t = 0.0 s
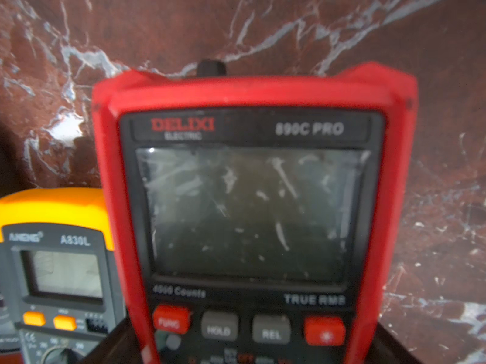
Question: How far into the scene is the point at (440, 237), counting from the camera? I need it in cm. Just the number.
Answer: 10.0

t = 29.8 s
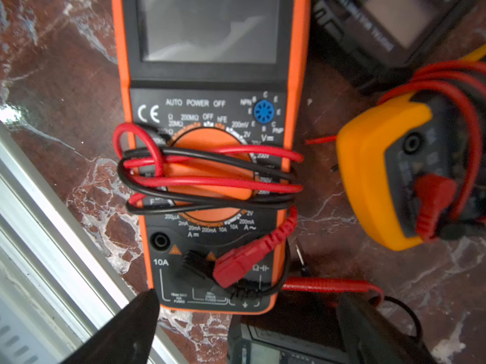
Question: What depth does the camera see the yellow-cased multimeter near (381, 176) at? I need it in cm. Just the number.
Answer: 8.6

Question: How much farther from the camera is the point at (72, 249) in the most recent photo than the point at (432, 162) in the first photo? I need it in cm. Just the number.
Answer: 6.5

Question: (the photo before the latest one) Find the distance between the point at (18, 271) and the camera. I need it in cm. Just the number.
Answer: 9.1

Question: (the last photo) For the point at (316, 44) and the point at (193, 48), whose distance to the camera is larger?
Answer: point at (316, 44)

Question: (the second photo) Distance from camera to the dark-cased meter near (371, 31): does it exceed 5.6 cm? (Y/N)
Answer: Y.

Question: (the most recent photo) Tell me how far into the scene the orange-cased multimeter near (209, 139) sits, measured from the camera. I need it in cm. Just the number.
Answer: 9.1

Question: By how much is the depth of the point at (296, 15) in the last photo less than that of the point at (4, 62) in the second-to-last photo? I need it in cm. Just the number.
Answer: 2.3

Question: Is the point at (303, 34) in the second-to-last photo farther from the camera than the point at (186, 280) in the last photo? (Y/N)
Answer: N.

